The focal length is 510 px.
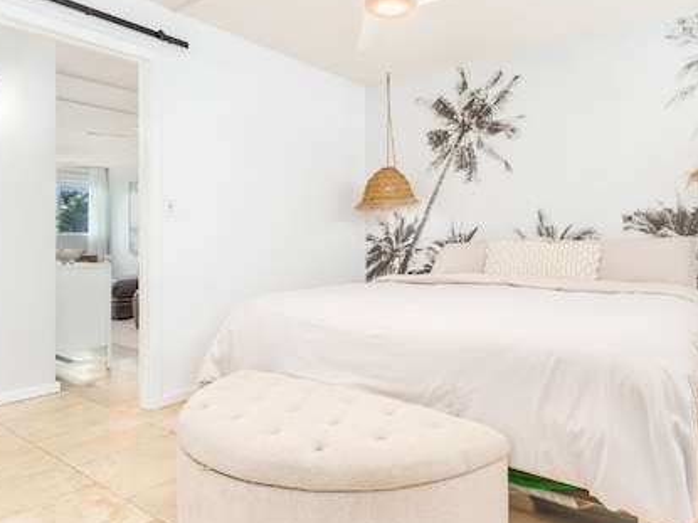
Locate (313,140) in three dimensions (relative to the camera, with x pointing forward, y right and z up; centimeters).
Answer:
(416, -27, 99)

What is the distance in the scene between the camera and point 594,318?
170 centimetres

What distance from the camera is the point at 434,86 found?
4134 mm

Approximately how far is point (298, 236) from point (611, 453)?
10.1 feet

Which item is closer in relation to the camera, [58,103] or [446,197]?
[446,197]

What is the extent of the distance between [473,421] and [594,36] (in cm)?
295

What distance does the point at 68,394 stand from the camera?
11.8ft

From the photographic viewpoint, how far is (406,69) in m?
4.15

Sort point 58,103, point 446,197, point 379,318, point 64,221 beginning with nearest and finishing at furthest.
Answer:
point 379,318 < point 446,197 < point 58,103 < point 64,221

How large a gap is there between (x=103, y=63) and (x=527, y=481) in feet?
13.3

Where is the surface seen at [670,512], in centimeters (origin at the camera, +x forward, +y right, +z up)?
(121, 78, -61)

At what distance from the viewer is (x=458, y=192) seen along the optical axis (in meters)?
4.04

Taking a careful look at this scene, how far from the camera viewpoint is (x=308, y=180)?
4135mm

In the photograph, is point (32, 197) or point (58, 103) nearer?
point (32, 197)

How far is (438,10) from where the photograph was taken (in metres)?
3.01

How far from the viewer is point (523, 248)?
3216 millimetres

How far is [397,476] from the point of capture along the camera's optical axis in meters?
1.29

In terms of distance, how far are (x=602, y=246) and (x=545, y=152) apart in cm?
91

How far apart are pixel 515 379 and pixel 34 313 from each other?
10.8ft

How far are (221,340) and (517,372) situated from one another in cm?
141

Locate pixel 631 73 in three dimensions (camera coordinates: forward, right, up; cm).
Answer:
(313, 187, 124)

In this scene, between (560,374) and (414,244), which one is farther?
(414,244)

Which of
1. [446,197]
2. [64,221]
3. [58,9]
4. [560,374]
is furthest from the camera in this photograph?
[64,221]
